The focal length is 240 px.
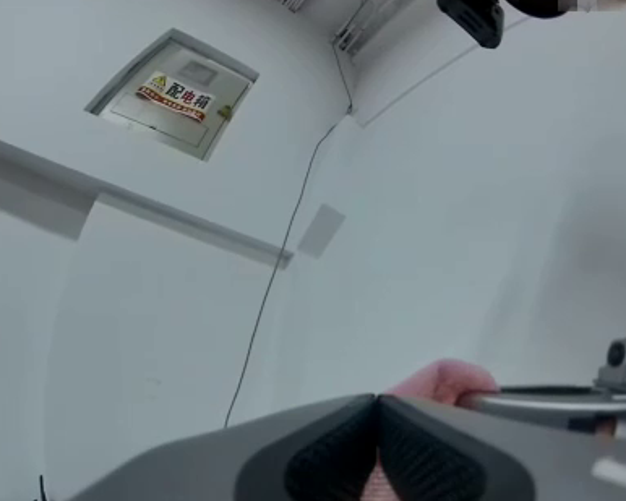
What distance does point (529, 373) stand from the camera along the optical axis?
0.820 feet

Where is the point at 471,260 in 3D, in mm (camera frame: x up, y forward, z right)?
(-15, 418, 310)

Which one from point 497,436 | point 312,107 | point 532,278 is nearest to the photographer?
point 497,436

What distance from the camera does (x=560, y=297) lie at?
0.25 metres

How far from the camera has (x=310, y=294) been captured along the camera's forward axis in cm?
89.3

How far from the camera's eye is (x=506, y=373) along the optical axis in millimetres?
281

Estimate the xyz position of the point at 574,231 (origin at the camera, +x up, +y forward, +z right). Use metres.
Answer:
(0.044, 0.258, 0.416)

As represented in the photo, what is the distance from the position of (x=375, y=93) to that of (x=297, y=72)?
416 mm

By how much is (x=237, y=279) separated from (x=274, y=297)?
0.14 m

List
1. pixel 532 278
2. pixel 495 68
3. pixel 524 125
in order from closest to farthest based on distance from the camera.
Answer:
1. pixel 532 278
2. pixel 524 125
3. pixel 495 68

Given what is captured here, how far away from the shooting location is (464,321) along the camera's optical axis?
0.38 m

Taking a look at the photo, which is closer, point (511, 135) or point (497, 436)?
point (497, 436)

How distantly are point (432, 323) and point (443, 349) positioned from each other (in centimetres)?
6.1

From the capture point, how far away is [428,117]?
27.40 inches

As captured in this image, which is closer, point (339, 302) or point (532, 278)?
point (532, 278)

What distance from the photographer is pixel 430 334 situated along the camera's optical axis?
1.427 ft

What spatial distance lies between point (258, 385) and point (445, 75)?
1.26 m

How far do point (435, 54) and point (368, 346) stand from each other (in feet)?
3.77

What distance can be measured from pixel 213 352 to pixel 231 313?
134 mm

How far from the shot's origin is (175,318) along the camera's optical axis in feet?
2.31

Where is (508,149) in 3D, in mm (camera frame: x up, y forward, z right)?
(238, 417, 417)

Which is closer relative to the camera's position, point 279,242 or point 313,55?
point 279,242

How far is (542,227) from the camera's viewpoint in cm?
31.0
